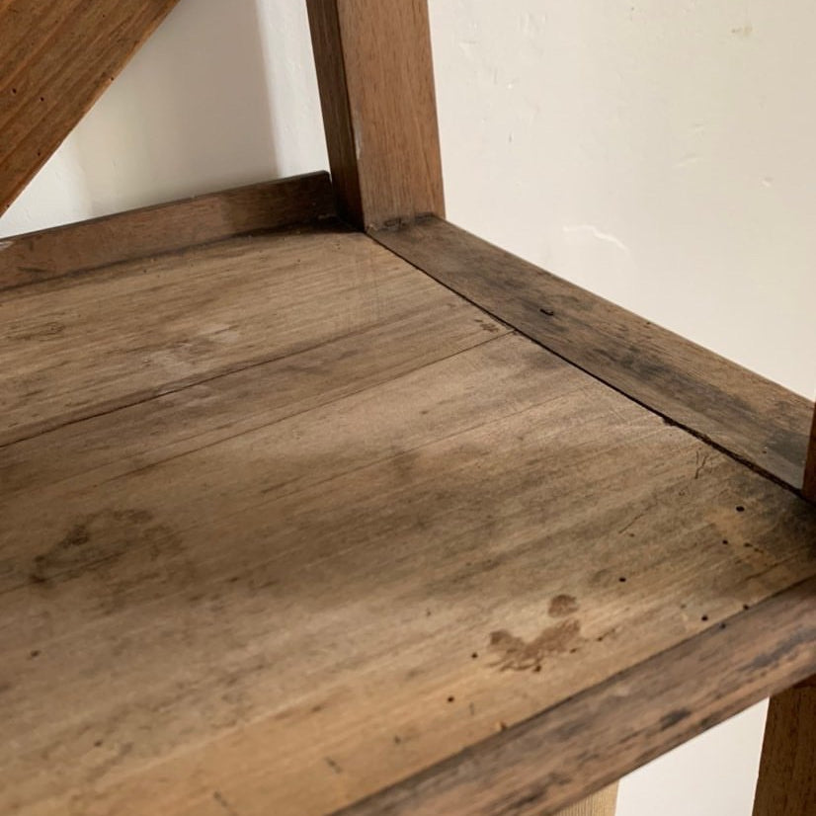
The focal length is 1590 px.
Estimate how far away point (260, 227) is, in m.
1.01
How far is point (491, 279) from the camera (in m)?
0.90
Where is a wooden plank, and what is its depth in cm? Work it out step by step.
Position in the image: (619, 349)
Edge pixels: (382, 230), (806, 449)
Span in the image = √((806 − 382)² + (449 − 230)²) = 477 px
Physical span ≈ 24.0 cm
Depth = focal length × physical span / span in the image = 1590 × 24.0 / 477 = 80.0 cm
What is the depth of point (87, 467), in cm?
74.4
